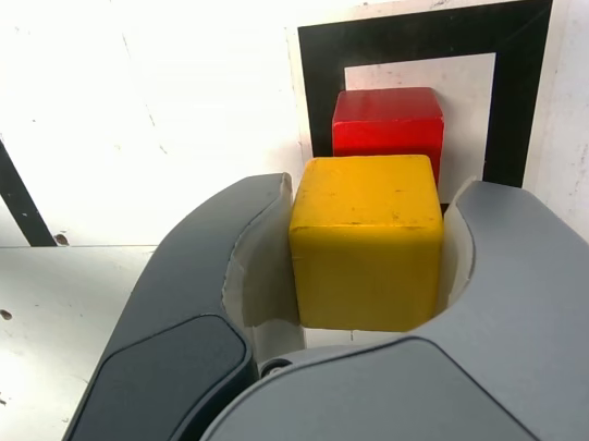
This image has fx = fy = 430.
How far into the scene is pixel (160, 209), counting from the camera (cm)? 24.0
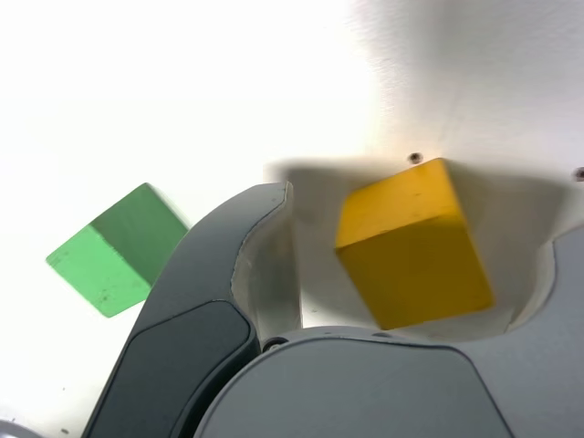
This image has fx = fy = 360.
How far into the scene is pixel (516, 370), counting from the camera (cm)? 5.4
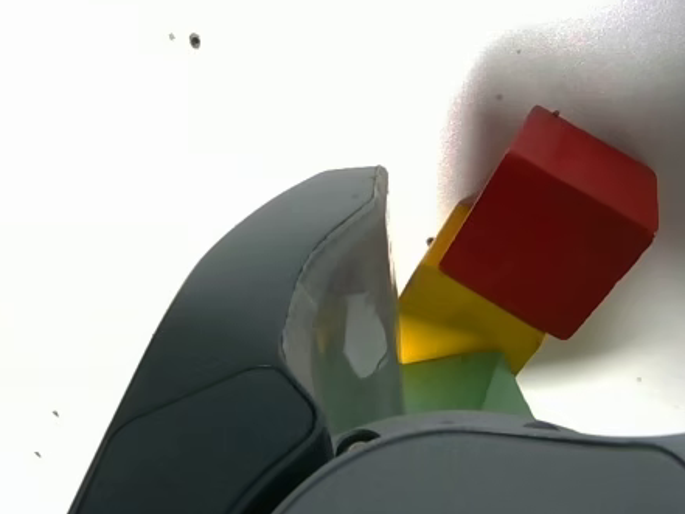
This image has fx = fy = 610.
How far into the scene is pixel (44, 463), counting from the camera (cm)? 42.0
